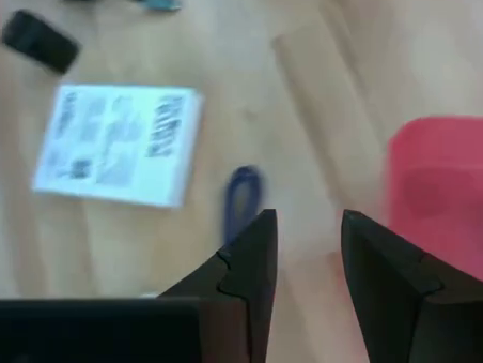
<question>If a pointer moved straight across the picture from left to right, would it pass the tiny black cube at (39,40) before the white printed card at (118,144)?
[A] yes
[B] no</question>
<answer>A</answer>
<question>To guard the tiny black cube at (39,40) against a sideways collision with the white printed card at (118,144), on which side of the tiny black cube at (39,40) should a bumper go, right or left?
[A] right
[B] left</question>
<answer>A</answer>
